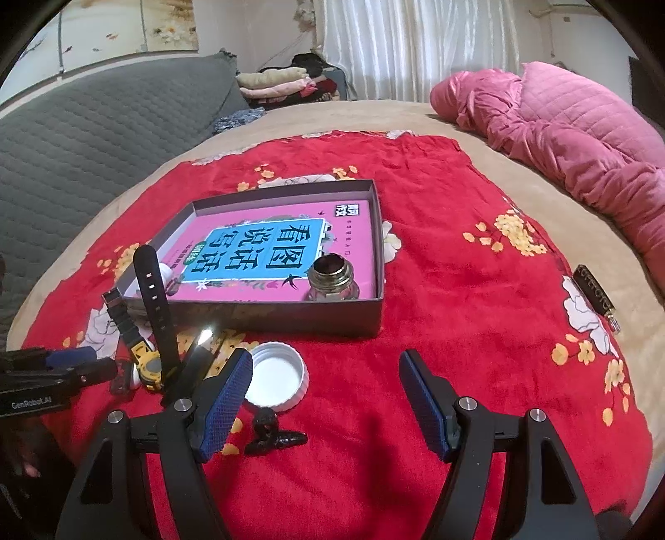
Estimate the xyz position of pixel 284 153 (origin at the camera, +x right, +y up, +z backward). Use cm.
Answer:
(-9.8, 29.9, -52.7)

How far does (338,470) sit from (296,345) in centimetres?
10.1

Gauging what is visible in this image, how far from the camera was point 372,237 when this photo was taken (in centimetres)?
27.4

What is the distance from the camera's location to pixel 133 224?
41.7cm

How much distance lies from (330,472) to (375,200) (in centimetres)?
28.8

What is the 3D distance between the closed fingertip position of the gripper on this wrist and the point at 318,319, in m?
0.061

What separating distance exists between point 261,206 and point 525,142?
0.672m

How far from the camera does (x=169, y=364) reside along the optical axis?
6.55 inches

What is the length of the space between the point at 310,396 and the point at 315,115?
1225 millimetres

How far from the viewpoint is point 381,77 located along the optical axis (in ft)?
6.432

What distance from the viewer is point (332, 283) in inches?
7.58

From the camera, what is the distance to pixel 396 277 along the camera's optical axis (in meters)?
0.235

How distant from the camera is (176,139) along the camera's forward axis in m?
0.903

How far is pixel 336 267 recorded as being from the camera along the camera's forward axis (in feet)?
0.639

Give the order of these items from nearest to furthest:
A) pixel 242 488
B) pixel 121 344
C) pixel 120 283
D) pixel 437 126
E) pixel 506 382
pixel 242 488 → pixel 506 382 → pixel 121 344 → pixel 120 283 → pixel 437 126

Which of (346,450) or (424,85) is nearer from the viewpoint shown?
(346,450)

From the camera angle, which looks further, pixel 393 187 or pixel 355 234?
pixel 393 187

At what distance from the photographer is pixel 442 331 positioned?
0.601 ft

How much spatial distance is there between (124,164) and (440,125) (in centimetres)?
118.7

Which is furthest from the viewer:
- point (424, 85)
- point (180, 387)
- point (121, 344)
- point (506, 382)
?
point (424, 85)

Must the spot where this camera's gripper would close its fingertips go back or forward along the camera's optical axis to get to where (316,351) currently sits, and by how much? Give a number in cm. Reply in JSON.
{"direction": "forward", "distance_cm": 6.2}

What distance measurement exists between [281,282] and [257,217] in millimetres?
152

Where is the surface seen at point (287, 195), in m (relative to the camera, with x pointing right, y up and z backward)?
(-0.059, 0.131, -0.360)

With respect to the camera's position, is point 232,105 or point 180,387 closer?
point 180,387

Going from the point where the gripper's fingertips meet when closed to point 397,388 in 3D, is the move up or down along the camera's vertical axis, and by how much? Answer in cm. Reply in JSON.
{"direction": "down", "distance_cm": 3.4}

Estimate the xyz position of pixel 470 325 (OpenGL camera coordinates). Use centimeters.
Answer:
(11.5, -3.3, -18.3)

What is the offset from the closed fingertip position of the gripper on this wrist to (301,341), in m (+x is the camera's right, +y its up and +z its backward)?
(-0.022, -0.008, -0.070)
